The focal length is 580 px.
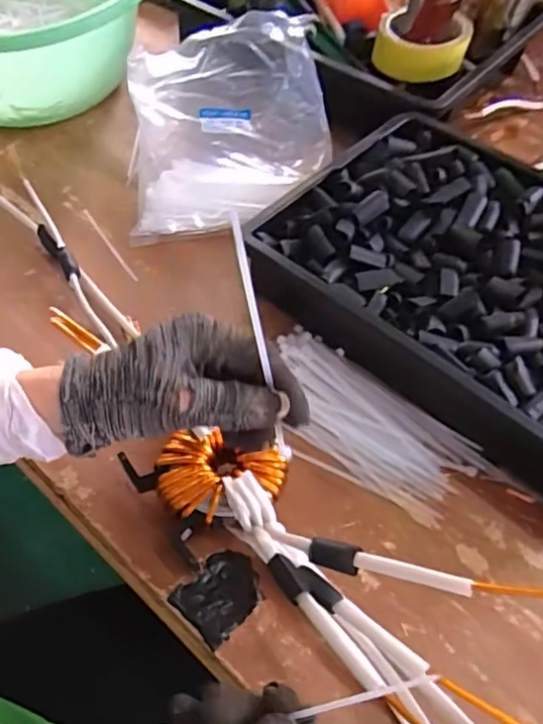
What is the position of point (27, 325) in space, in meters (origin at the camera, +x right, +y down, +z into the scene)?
(-0.235, -0.030, 0.521)

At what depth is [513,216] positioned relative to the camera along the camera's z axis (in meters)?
0.58

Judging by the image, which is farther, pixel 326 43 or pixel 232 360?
pixel 326 43

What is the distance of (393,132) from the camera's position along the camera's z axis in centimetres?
63.3

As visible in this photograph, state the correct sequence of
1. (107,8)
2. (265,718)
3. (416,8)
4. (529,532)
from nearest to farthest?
1. (265,718)
2. (529,532)
3. (107,8)
4. (416,8)

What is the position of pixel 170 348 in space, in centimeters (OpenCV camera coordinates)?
(-5.8, -0.3, 30.5)

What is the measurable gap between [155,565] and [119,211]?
38.2 cm

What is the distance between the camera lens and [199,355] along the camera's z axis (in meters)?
0.31

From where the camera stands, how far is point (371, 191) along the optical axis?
565 mm

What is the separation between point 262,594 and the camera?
388mm

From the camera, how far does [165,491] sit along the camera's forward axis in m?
0.39

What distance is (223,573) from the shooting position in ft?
1.28

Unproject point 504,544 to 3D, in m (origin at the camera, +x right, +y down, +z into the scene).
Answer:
(0.160, 0.140, 0.444)

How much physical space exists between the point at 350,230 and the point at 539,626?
33.7 centimetres

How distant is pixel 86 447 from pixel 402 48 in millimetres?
592

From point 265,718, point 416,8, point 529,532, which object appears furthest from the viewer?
point 416,8

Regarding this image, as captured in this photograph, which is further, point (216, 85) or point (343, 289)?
point (216, 85)

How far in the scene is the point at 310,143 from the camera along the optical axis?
2.159 feet

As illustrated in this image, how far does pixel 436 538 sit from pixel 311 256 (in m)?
0.25

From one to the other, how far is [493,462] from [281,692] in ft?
0.86

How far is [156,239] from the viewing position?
0.60 meters

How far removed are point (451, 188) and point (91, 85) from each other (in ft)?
1.27
